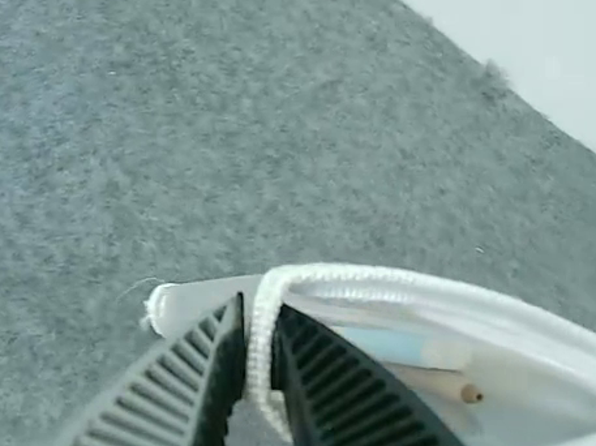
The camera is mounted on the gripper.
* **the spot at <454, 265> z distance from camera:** 35.1 cm
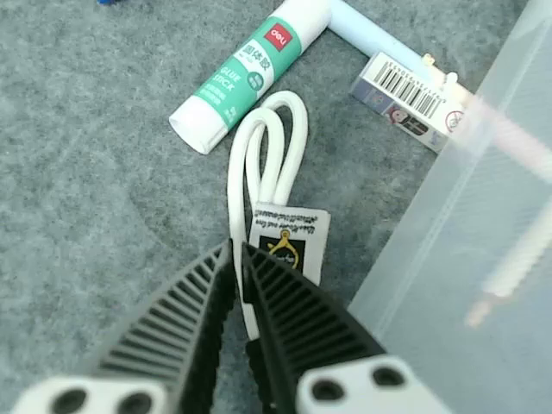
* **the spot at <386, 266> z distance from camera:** 15.1 cm
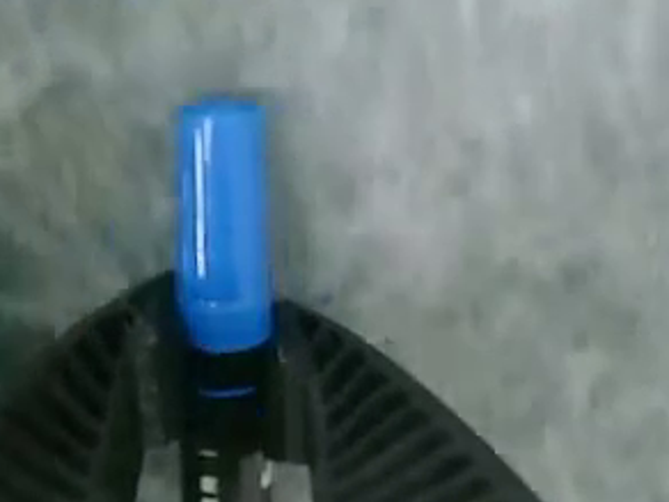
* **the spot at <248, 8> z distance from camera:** 12.0 cm
